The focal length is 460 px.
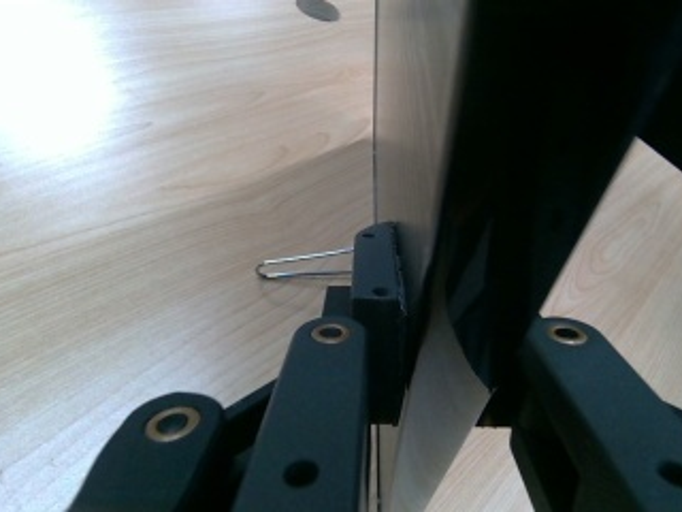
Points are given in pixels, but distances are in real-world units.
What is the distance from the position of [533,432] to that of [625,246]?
15.73 inches

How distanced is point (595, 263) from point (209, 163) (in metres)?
0.316

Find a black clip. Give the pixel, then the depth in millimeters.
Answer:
(320, 257), 303 millimeters

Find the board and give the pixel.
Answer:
(412, 118)

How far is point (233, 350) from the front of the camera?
0.822 feet

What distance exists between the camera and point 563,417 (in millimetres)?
60

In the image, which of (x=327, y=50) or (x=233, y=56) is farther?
(x=327, y=50)

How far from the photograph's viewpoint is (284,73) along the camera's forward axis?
411mm

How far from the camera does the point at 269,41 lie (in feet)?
1.427

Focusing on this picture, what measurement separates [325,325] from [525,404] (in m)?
0.036

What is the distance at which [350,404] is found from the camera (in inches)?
2.40

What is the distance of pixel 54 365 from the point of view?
224 millimetres

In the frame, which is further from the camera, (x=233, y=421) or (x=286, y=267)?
(x=286, y=267)

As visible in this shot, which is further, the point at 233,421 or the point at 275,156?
the point at 275,156

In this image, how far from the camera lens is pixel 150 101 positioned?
34.4cm

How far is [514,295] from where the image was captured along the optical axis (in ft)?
0.198

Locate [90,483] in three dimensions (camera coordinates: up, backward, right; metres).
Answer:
(-0.025, -0.054, -0.028)

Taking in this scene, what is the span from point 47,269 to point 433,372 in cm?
24.2

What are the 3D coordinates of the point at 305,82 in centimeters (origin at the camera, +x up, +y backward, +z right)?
(15.4, -41.3, -3.0)
